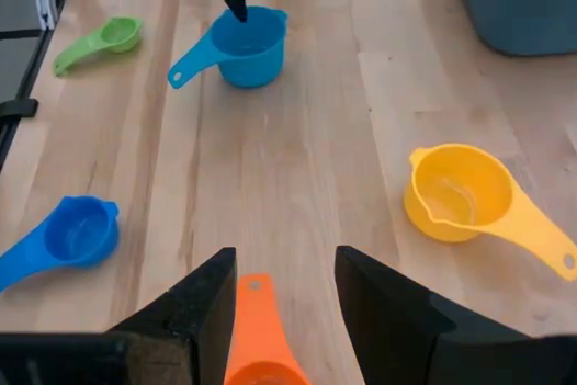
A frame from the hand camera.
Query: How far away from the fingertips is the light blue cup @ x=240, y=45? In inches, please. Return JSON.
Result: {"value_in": 15.4}
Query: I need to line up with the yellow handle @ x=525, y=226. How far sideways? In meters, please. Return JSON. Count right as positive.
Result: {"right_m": 0.199}
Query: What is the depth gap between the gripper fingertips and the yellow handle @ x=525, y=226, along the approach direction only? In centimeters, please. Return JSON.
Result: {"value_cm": 14.8}
